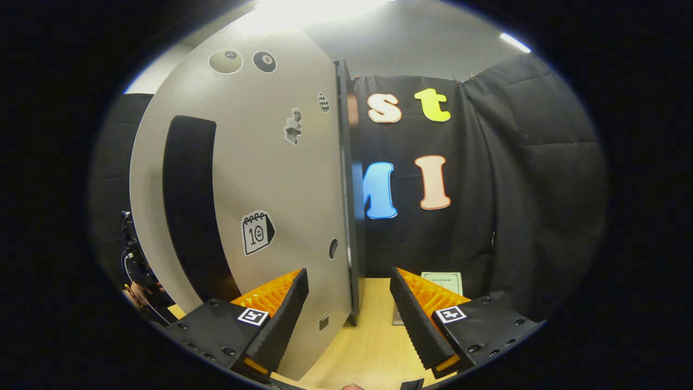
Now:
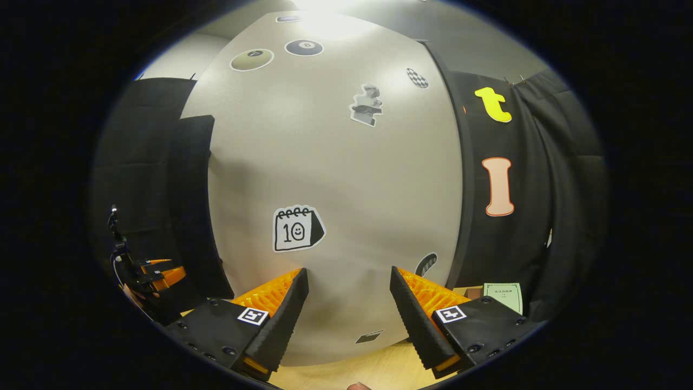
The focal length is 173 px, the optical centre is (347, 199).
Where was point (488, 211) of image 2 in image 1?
[422, 205]
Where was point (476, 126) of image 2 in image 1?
[412, 127]
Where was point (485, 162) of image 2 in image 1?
[417, 161]
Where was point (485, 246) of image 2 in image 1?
[423, 236]
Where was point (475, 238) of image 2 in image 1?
[411, 229]
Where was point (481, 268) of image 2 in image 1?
[418, 260]
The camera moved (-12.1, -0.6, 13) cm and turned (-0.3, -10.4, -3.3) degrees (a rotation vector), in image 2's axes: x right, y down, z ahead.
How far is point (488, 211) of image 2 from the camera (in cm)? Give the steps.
Match in image 1: (422, 205)
Lens distortion: too large to triangulate
Depth by eye: about 57.1 cm
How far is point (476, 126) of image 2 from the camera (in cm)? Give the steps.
Match in image 1: (412, 127)
Lens distortion: too large to triangulate
Depth by eye: about 58.7 cm
